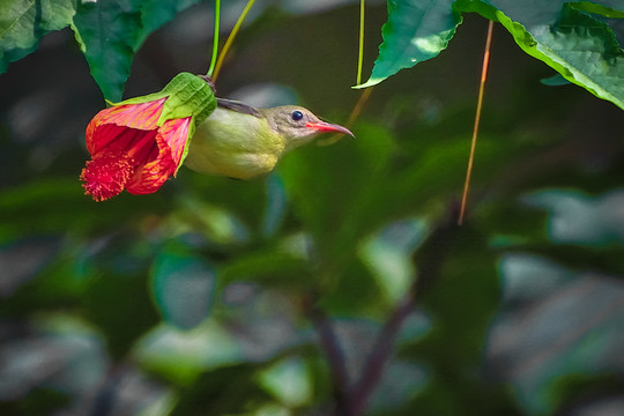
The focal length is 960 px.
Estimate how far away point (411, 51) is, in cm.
21.5
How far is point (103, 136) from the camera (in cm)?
22.2
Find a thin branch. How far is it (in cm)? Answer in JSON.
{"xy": [476, 120], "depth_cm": 30.2}
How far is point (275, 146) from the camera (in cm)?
23.4
